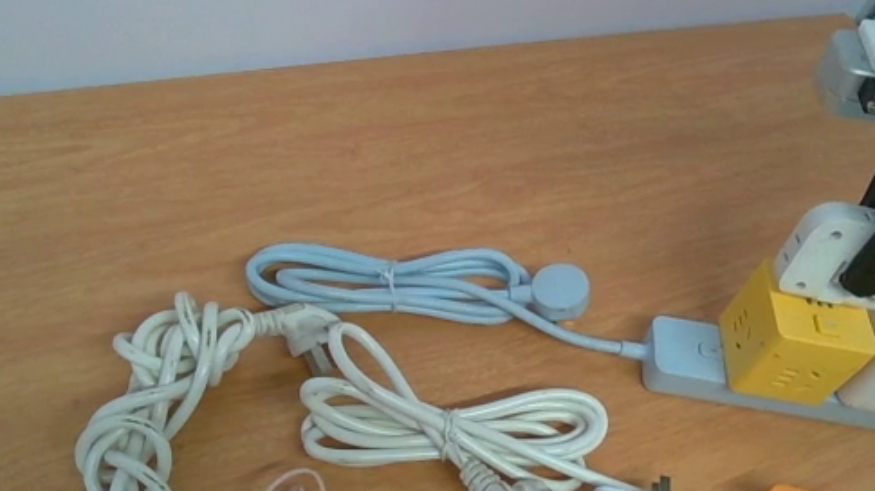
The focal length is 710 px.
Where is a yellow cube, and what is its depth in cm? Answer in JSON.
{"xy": [794, 347], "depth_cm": 38.1}
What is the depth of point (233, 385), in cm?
40.5
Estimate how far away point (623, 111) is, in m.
0.61
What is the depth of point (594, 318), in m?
0.47
